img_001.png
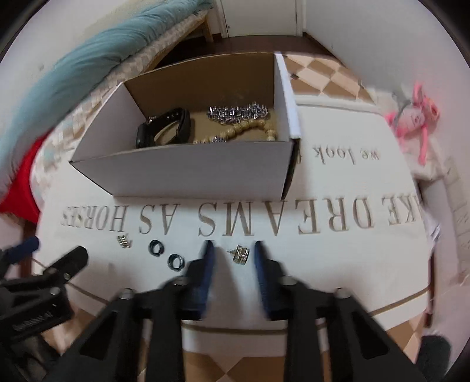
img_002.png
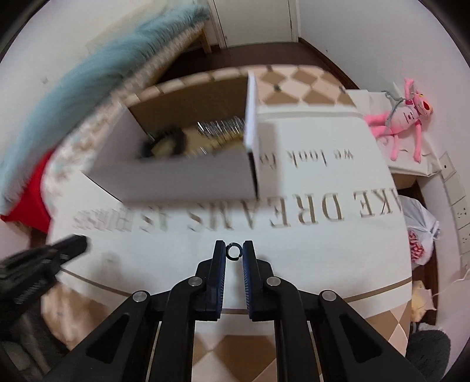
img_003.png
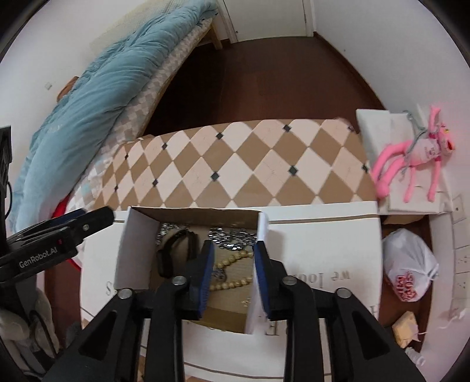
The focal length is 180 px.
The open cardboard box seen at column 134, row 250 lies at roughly 0.222 meters from the camera.
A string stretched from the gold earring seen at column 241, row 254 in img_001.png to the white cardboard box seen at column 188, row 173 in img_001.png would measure 0.070 meters.
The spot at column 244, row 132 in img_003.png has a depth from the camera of 0.305 meters.
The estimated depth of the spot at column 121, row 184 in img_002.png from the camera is 0.163 meters.
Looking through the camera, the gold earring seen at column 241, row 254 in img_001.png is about 0.131 meters away.
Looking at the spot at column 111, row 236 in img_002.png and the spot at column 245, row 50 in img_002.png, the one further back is the spot at column 245, row 50 in img_002.png.
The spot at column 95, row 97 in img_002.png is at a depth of 0.349 meters.
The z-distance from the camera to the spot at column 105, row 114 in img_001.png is 0.141 meters.
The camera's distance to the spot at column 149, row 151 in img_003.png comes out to 0.357 meters.
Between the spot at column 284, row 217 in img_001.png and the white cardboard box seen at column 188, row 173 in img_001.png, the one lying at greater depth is the spot at column 284, row 217 in img_001.png.
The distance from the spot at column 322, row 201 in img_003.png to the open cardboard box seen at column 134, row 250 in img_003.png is 0.273 meters.
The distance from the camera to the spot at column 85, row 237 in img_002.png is 0.137 meters.
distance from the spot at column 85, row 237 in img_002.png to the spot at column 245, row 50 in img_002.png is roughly 2.075 meters
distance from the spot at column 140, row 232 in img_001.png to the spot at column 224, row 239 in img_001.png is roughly 0.080 meters
